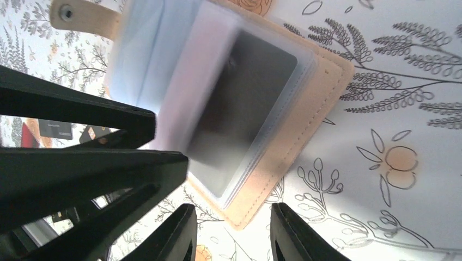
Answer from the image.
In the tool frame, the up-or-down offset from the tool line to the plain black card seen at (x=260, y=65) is two inches up.
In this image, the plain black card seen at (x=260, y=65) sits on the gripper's right.
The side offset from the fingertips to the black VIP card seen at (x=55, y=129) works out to eight inches left.
